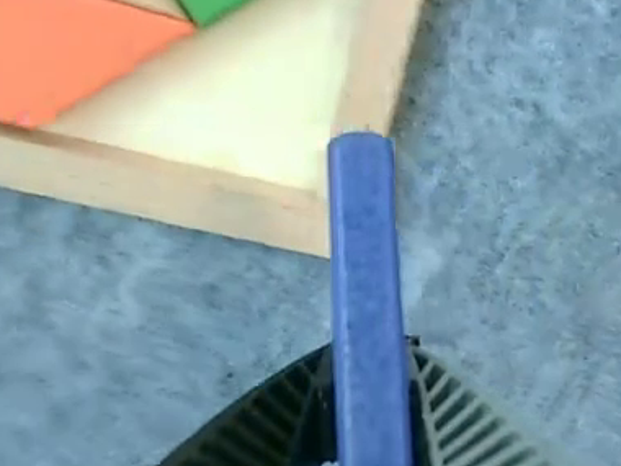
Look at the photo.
Distance from camera to the point at (67, 53): does it exceed 0.063 m? -> yep
How far into the scene is the wooden tray at (200, 197), counting from the camera? -> 0.146 m
Between the point at (59, 265) and the wooden tray at (200, 197), what's the distance? -> 0.035 m
Between the point at (458, 49) and the point at (59, 265), what's closest to the camera? -> the point at (458, 49)
